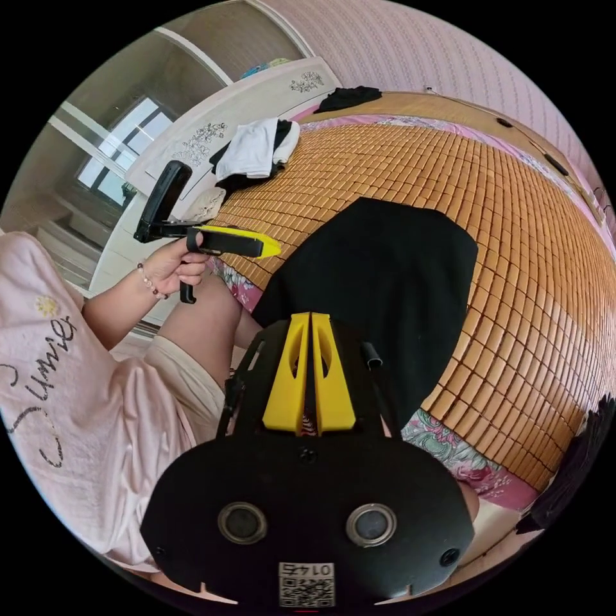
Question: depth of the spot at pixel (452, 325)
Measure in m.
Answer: 0.186

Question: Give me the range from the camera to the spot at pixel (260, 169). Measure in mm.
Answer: 467

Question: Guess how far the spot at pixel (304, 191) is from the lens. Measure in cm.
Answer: 43.1

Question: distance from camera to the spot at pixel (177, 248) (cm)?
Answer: 17.9

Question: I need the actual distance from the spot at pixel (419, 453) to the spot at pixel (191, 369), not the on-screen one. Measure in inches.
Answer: 14.7

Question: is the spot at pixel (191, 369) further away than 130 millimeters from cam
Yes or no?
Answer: Yes.

